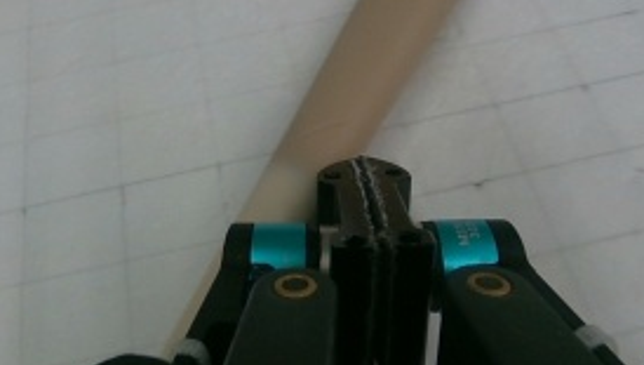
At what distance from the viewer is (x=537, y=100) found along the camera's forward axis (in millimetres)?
128

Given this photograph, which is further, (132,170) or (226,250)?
(132,170)

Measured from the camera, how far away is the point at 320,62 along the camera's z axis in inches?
5.34

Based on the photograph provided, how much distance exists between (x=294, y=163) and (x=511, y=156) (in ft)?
0.17

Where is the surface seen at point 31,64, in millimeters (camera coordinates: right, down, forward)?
(-81, -33, 140)

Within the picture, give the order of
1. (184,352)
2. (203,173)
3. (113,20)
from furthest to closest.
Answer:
(113,20) → (203,173) → (184,352)

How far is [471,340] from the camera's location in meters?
0.06

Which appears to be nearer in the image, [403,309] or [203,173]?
[403,309]

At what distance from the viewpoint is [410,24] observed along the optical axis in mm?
137

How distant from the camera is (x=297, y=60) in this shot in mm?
136

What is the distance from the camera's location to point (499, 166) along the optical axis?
120mm

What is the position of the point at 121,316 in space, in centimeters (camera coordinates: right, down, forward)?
(-4.4, 2.9, 10.9)

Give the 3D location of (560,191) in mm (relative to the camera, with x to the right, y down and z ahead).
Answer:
(54, 2, 117)

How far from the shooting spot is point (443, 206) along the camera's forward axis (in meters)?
0.12

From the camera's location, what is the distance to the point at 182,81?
0.14 metres

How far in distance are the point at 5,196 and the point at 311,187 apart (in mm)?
79

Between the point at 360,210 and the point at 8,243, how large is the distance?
8.8 centimetres

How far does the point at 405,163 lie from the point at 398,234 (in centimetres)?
4.2

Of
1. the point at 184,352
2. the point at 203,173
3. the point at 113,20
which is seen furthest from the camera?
the point at 113,20

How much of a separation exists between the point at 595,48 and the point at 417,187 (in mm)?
63

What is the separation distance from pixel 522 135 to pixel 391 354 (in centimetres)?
7.0

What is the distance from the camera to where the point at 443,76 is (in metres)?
0.13

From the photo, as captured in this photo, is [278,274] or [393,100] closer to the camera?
[278,274]
